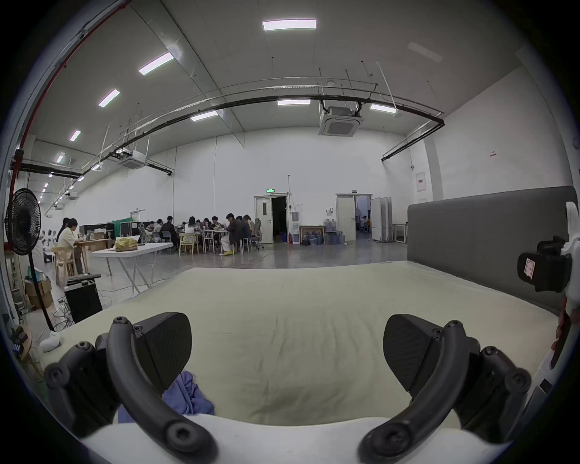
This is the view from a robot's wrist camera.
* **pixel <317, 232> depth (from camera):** 693 centimetres
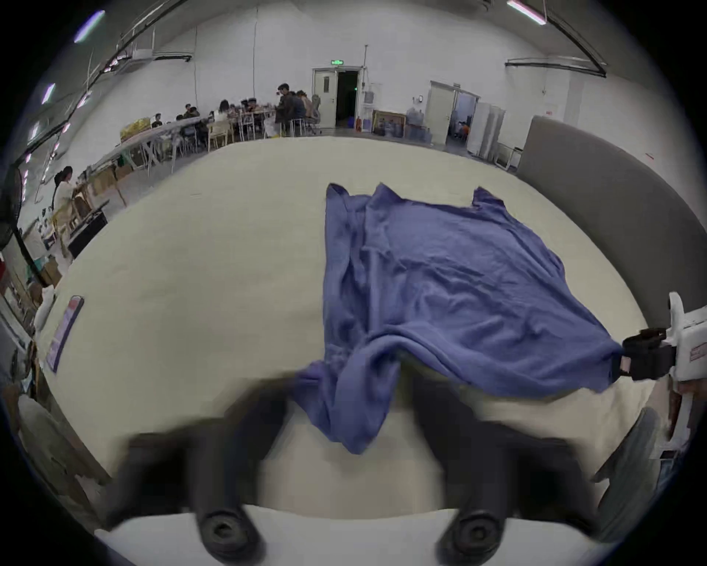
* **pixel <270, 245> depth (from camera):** 27 centimetres
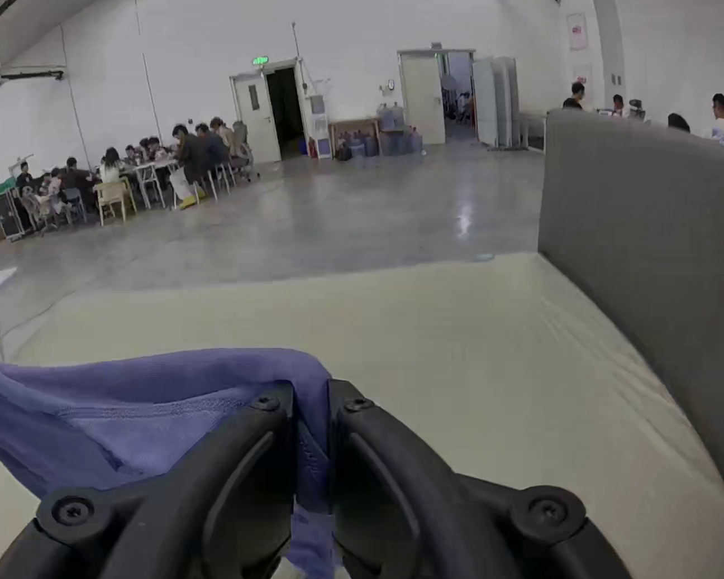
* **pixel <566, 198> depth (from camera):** 83 centimetres
